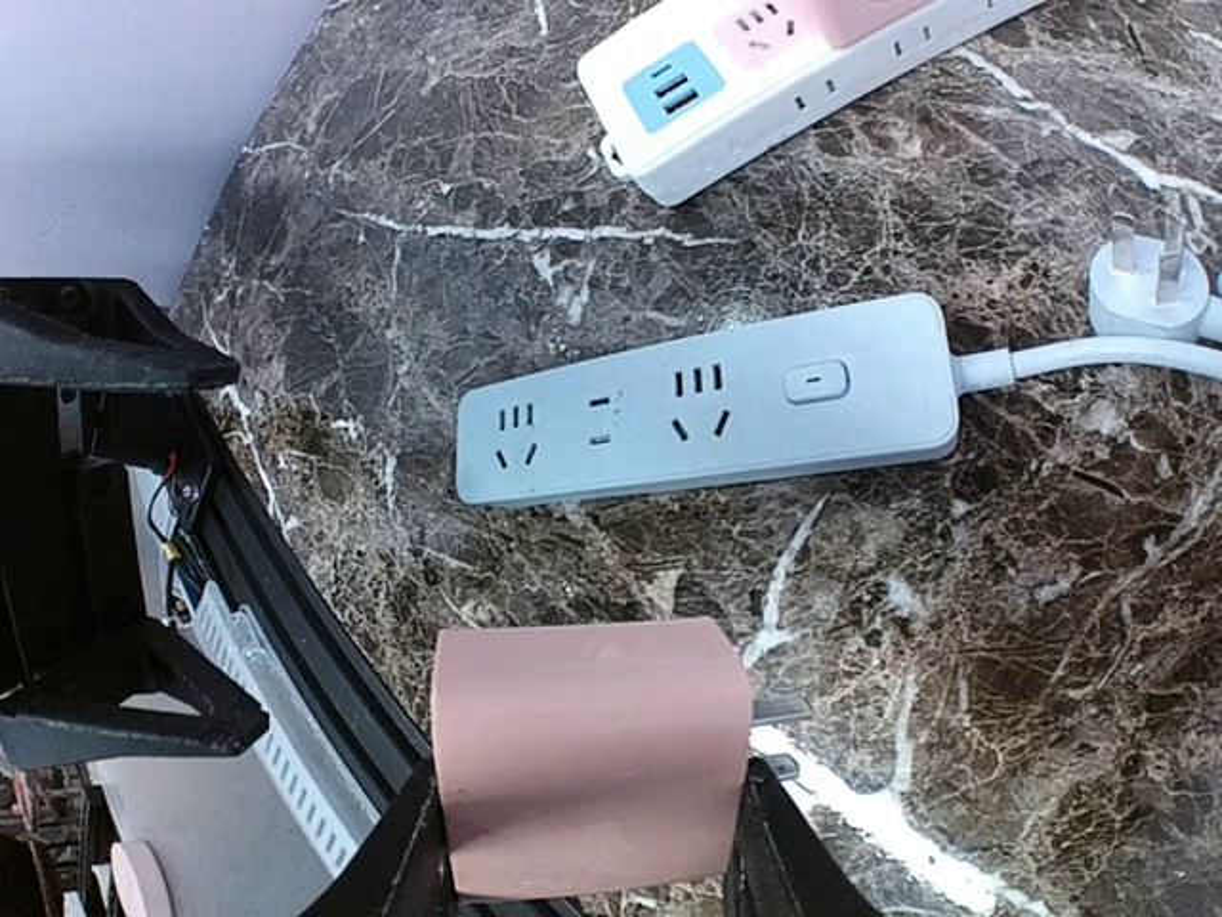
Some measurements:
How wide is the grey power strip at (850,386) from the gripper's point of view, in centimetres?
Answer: About 4.5 centimetres
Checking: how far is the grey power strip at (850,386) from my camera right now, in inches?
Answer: About 6.6 inches
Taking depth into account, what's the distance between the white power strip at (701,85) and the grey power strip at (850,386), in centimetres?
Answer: About 12.3 centimetres
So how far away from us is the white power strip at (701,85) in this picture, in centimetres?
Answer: About 20.5 centimetres
